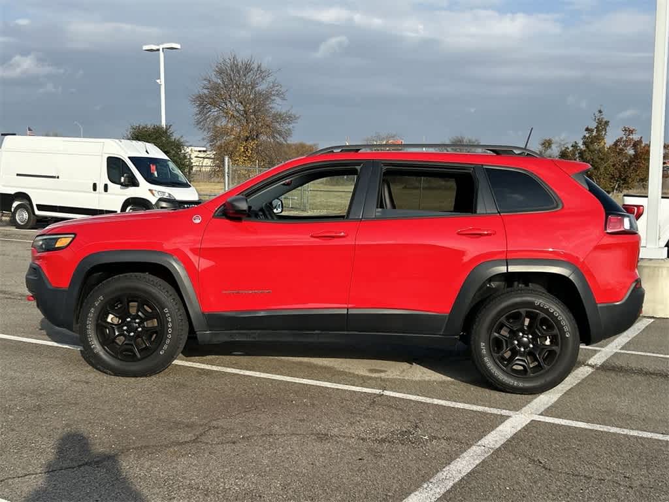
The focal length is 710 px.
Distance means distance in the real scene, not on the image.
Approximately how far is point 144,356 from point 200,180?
21.0 meters

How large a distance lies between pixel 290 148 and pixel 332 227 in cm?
3554

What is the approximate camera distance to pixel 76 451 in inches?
162

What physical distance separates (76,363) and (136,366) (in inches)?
31.8

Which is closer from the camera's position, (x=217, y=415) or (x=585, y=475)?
(x=585, y=475)

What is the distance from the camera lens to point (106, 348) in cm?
554

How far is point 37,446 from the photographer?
4180mm

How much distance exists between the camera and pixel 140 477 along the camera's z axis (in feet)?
12.3

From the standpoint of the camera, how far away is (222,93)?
3472 cm

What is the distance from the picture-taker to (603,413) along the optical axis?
4.95 m

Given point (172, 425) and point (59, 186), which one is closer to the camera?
point (172, 425)

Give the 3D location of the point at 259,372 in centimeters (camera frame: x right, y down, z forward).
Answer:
(-61, 99, 580)

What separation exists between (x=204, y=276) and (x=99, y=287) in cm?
84

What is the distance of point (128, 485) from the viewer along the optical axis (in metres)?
3.65

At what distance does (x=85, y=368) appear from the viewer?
5.85m

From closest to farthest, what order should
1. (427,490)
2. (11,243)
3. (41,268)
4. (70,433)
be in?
(427,490)
(70,433)
(41,268)
(11,243)

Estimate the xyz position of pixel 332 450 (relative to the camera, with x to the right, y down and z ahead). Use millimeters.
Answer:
(-10, 1173, 4160)

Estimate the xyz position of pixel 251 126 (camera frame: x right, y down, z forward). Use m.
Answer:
(-4.05, -6.10, 34.72)

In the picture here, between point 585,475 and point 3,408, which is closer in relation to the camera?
point 585,475

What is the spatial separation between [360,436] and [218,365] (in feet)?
6.46

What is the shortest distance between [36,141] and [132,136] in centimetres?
1358

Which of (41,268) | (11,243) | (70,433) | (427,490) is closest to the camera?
(427,490)

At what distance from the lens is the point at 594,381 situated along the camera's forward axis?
5.74 meters
